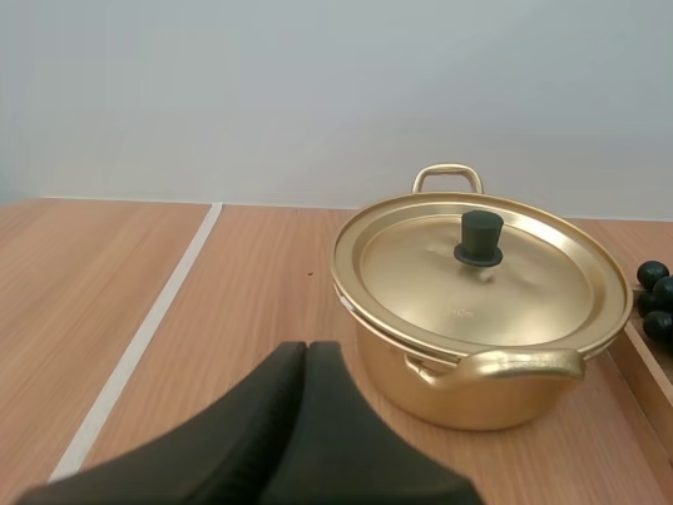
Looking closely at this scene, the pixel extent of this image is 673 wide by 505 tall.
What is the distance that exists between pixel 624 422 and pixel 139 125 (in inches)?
18.15

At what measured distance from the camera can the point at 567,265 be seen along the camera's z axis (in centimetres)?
29.0

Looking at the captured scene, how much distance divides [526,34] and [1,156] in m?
0.510

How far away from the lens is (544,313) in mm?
248

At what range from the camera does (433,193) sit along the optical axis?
35.2 cm

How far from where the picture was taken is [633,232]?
1.524 ft

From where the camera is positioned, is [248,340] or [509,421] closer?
[509,421]

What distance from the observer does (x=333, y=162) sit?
476 millimetres

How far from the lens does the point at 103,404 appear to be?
11.34 inches

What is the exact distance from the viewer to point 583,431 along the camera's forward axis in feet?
0.881

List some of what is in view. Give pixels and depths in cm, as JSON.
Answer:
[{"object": "pot", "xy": [456, 390], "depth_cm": 22.9}, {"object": "table", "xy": [82, 275], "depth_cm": 40.0}, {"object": "black knob", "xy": [480, 237], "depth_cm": 26.8}]

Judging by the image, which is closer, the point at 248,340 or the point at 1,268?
the point at 248,340

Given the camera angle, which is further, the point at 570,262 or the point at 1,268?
the point at 1,268

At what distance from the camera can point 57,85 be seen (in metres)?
0.454

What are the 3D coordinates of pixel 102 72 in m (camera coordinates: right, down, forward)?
(-0.209, -0.162, 0.444)

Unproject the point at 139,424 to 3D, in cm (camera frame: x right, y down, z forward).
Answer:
(-10.9, 9.5, 27.6)

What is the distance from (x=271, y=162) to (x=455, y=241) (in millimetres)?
241

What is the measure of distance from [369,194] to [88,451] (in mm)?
327
